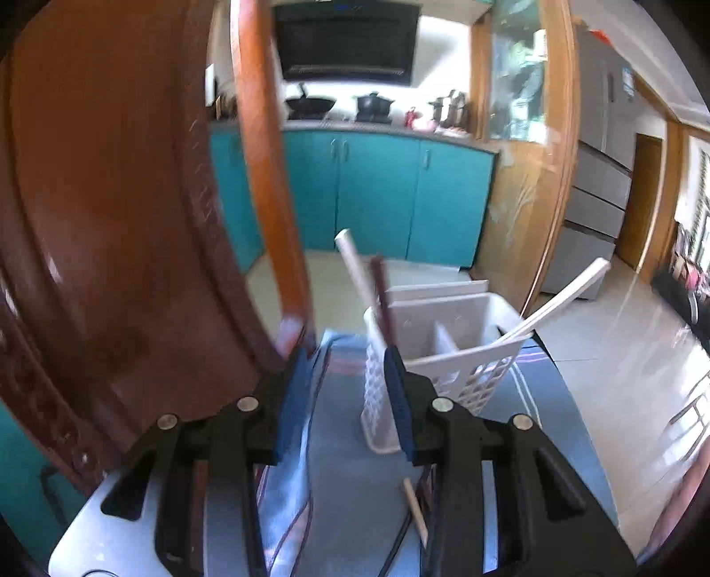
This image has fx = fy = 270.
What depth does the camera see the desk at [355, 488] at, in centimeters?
22.1
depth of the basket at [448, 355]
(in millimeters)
188
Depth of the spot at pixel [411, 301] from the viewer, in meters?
0.246
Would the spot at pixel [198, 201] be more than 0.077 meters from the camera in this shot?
yep
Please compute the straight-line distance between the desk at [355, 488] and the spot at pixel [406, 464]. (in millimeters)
64
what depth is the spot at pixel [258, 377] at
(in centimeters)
21.0
